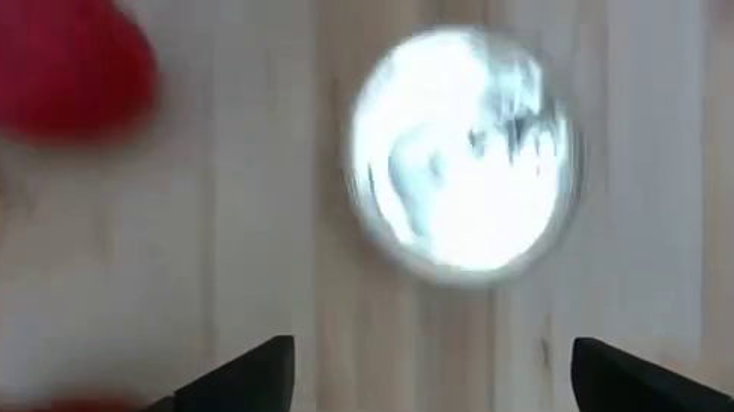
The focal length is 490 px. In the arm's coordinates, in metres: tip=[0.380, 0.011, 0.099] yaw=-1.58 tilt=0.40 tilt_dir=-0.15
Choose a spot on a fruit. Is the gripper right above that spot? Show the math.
Fruit: pixel (48, 66)
Where the gripper would land: (399, 323)
Offset right in the picture ≈ -0.120 m
Offset up in the picture ≈ 0.087 m
Picture right, in the arm's axes = (cos(yaw), sin(yaw)) = (cos(-1.58), sin(-1.58)) = (-0.009, -1.000)
Picture up, in the arm's axes = (-sin(yaw), cos(yaw)) = (1.000, -0.009)
Move = offset right · picture right + offset up · picture up = -0.120 · (-0.009, -1.000) + 0.087 · (1.000, -0.009) = (0.088, 0.119) m
Goal = tip + move = (0.380, 0.011) + (0.088, 0.119) = (0.468, 0.130) m
Length of the move = √(0.088² + 0.119²) = 0.148 m
Lined up (within 0.02 m)? 0.148 ≥ 0.02, so no
